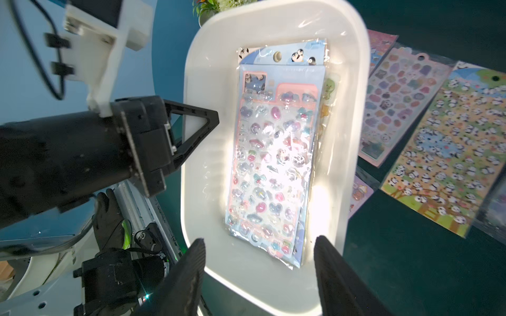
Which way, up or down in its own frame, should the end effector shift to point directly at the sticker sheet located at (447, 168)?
You'd move down.

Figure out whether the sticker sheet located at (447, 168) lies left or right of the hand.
Confirmed: right.

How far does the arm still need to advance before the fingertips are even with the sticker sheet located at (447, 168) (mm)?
153 mm or so.

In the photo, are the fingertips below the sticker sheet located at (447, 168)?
Yes.

